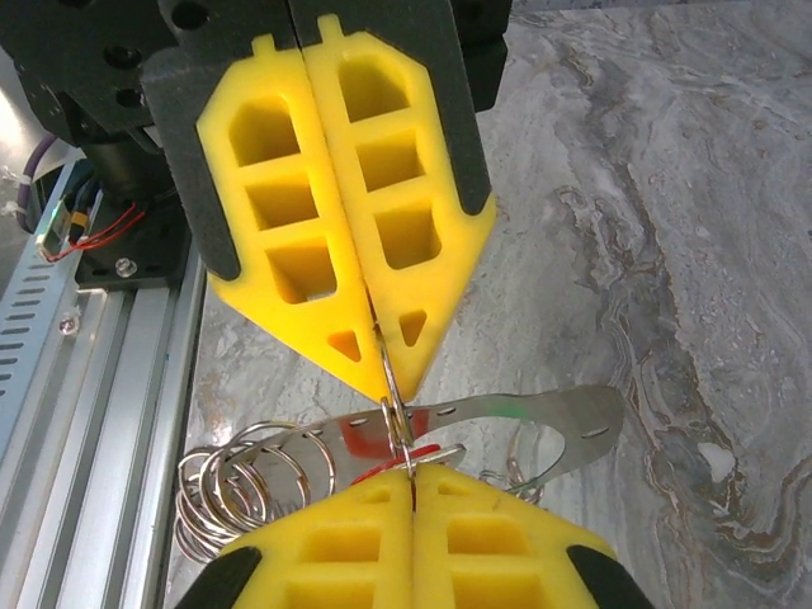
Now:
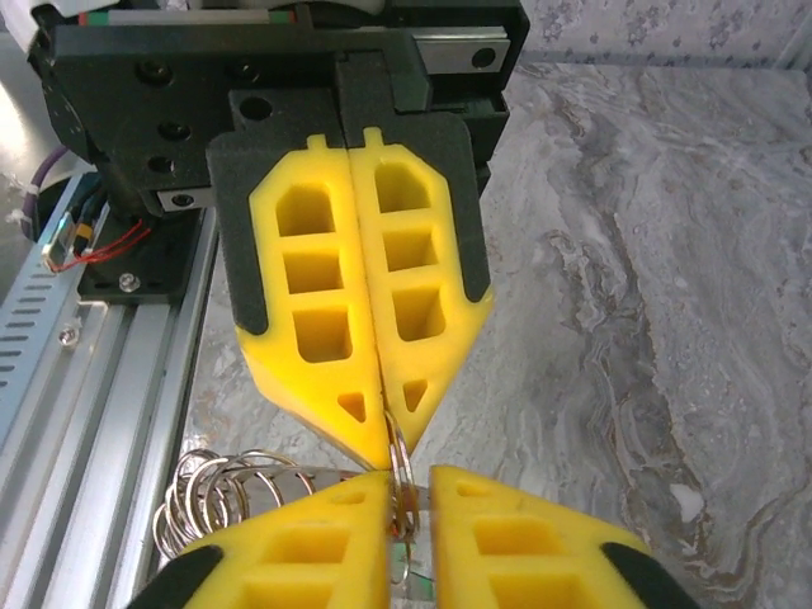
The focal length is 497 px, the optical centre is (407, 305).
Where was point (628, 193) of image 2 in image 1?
[642, 142]
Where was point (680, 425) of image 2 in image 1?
[707, 381]
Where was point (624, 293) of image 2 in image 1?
[642, 247]
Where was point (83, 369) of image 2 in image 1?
[85, 358]
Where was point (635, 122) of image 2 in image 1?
[647, 66]
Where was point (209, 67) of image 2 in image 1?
moved
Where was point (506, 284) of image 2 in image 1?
[516, 245]
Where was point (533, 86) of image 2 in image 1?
[536, 37]
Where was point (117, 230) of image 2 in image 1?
[111, 215]
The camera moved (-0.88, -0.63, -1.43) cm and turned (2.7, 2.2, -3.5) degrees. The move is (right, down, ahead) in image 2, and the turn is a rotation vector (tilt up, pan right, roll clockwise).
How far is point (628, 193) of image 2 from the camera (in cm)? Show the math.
In image 1: (642, 142)
Lens distortion: small
Corrected for the turn = (642, 142) rotated by (-2.7, -2.2, 3.5) degrees = (625, 184)
Parallax in y = 184 - 193 = -9 px, too small to triangulate
Depth by eye: about 46.1 cm
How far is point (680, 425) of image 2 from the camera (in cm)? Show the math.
In image 1: (707, 381)
Lens distortion: small
Corrected for the turn = (707, 381) rotated by (-2.7, -2.2, 3.5) degrees = (678, 421)
Parallax in y = 421 - 425 = -4 px, too small to triangulate
Depth by eye: about 31.6 cm
